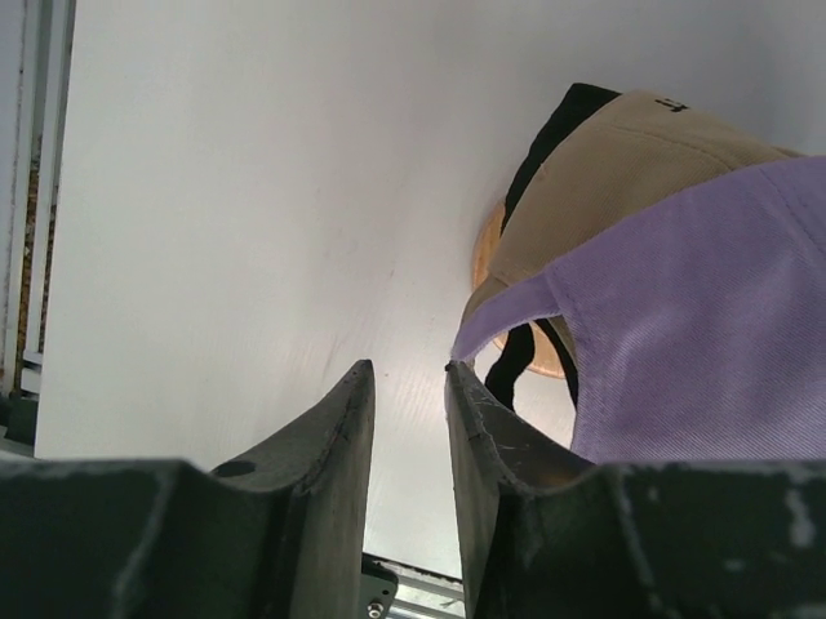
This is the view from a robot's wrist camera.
To avoid a collision with the purple cap seen at (697, 335), should the gripper sidestep left or right?

left

To withdraw sideways from the black strap seen at (516, 365), should the gripper move to the left or to the right?

left

For the black strap seen at (516, 365) to reach the purple cap seen at (697, 335), which depth direction relative to the camera is needed: farther or closer?

closer

In the camera's frame, what displacement brings the tan cap seen at (620, 181) to where the purple cap seen at (697, 335) is? Give left/right, up/down and forward/back. Give it in millimeters.

right: 10 millimetres / down: 50 millimetres / back: 28 millimetres

Does the black strap seen at (516, 365) need to move down or up in the image so that it reaches the tan cap seen at (620, 181)?

up

